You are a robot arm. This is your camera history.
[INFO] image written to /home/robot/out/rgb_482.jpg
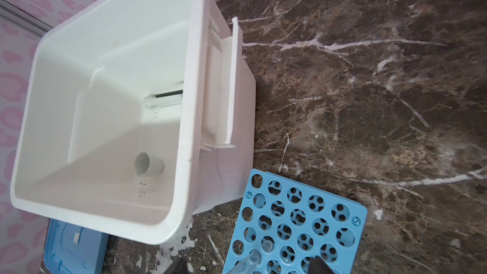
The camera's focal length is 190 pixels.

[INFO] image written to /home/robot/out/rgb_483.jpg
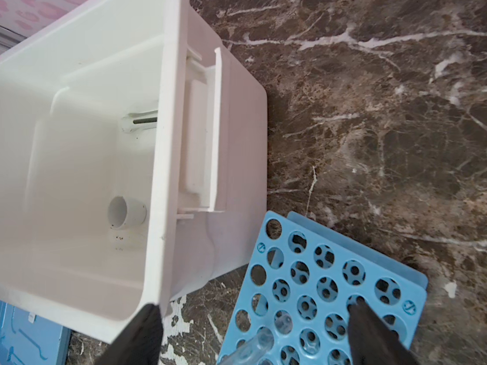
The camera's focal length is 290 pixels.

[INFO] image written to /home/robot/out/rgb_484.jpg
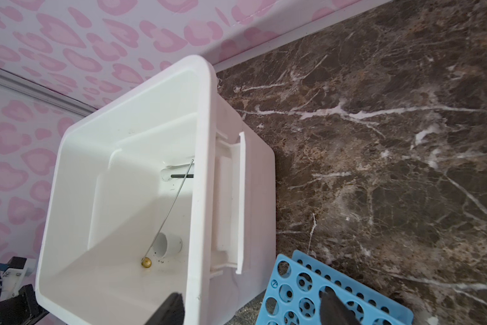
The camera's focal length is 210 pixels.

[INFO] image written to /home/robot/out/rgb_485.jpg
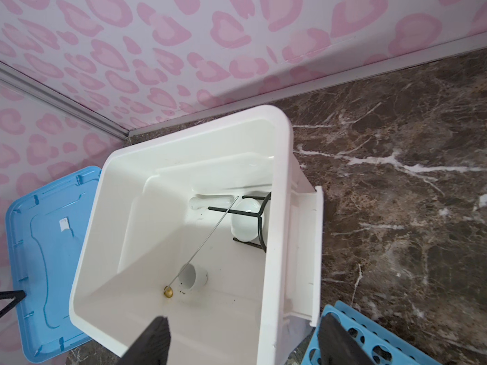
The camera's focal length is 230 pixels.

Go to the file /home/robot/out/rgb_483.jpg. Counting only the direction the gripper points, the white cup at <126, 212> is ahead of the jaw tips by 25.3 centimetres.
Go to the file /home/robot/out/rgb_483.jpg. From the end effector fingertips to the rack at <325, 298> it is 15.2 centimetres.
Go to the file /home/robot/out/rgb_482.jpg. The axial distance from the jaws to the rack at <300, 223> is 9.5 centimetres.
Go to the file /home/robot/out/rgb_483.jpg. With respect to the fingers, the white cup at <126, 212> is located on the left.
